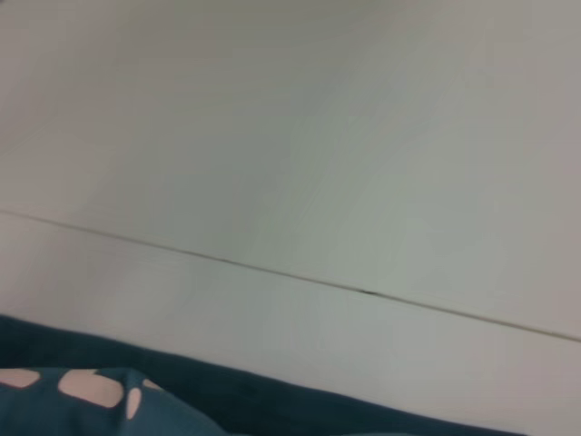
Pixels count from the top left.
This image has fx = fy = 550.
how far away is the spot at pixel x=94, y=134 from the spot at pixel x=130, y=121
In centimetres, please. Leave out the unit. 3.6
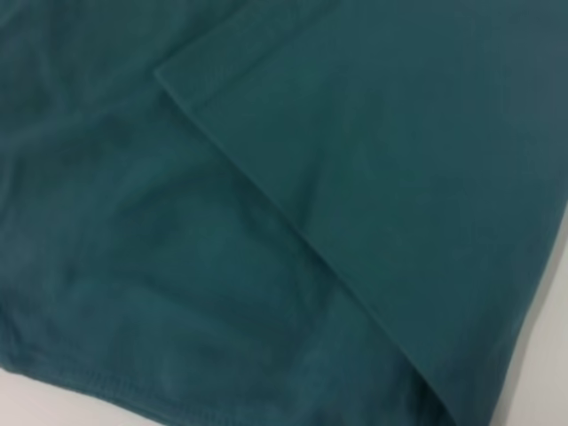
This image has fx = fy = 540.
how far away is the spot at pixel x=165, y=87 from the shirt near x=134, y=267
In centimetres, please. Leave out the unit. 7.1
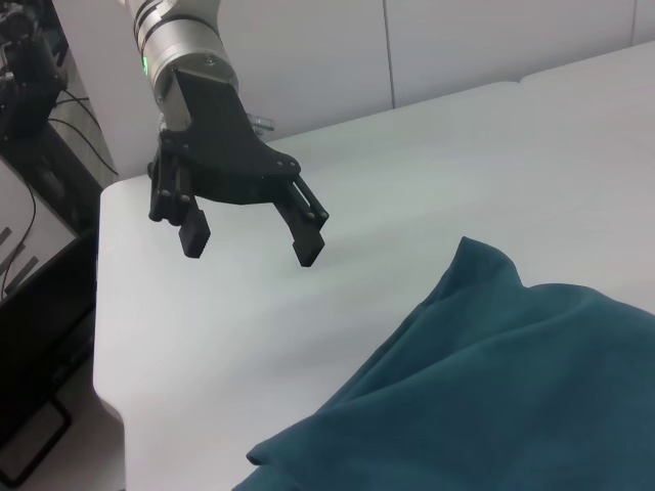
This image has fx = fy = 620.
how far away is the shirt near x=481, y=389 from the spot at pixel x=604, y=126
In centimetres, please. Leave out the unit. 45.6
